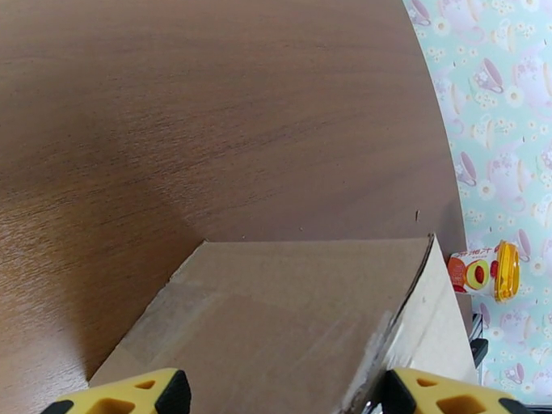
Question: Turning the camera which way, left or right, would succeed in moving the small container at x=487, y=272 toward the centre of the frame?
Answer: Right

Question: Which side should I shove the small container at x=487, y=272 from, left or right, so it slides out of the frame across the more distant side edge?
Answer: Right

